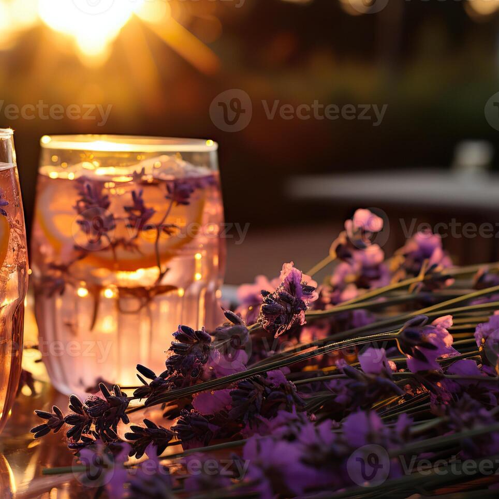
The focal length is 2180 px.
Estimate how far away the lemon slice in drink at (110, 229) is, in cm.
81.0
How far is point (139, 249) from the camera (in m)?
0.812
